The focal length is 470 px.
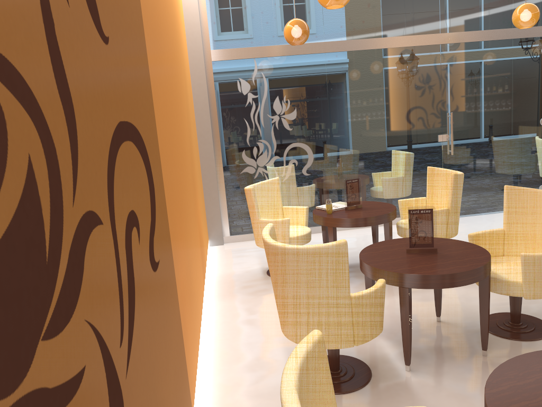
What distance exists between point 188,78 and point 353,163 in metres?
2.59

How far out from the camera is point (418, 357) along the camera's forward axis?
322 cm

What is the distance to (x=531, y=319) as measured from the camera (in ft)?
11.8

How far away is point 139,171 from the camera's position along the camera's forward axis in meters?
1.76

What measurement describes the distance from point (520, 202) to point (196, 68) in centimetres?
423

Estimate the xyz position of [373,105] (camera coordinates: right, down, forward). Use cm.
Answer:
(144, -137, 658)

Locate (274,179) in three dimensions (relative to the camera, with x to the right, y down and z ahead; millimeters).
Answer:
(46, -272, 5423)

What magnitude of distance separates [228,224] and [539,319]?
13.4 ft

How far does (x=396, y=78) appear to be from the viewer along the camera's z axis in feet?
21.5

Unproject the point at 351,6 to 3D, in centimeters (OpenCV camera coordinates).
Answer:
(109, -265, 632)

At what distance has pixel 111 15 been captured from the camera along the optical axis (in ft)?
5.03

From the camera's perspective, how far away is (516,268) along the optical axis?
3.44 metres

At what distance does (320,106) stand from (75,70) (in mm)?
5641

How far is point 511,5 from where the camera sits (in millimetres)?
6552

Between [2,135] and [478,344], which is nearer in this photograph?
[2,135]

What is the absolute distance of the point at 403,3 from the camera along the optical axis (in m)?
6.39

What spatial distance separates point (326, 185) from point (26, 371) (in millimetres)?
6156

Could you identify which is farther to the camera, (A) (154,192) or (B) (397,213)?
(B) (397,213)

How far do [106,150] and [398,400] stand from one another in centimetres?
232

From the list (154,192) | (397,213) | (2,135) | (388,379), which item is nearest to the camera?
(2,135)

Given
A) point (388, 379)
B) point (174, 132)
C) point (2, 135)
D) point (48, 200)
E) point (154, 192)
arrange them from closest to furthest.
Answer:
point (2, 135) < point (48, 200) < point (154, 192) < point (388, 379) < point (174, 132)

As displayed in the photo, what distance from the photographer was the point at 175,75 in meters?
3.81

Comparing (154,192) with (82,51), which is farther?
(154,192)
